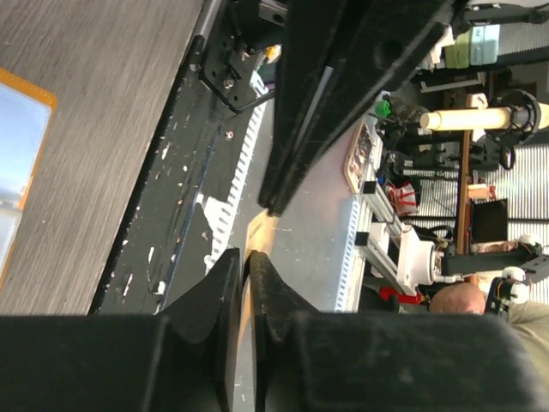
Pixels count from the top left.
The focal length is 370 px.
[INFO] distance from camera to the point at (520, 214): 325 cm
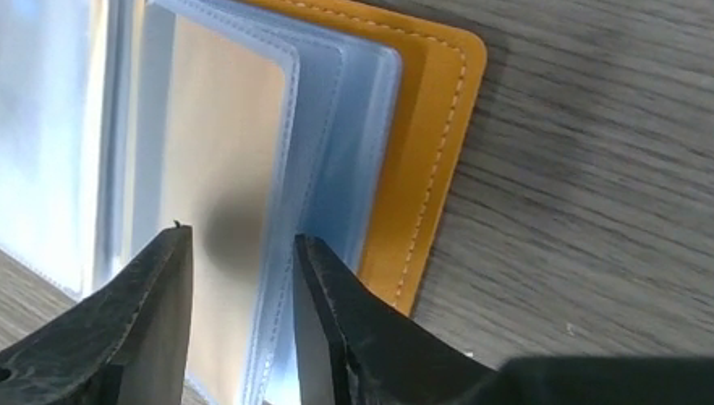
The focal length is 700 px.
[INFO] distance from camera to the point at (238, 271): 16 cm
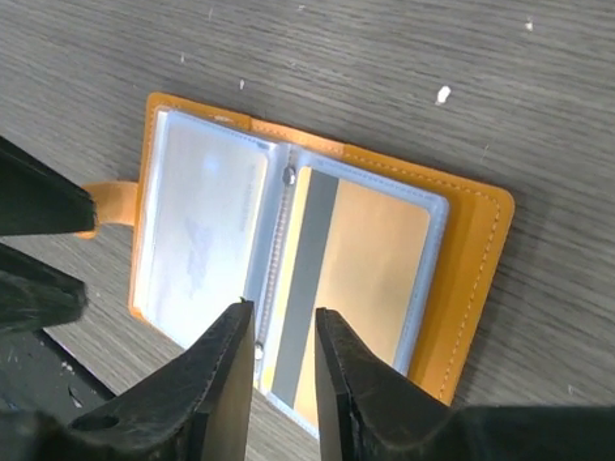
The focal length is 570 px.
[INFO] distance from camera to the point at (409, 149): 18 cm
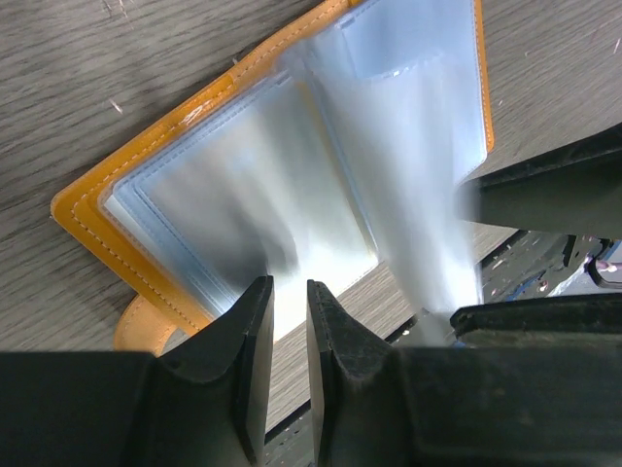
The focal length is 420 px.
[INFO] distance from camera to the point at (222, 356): 8 cm
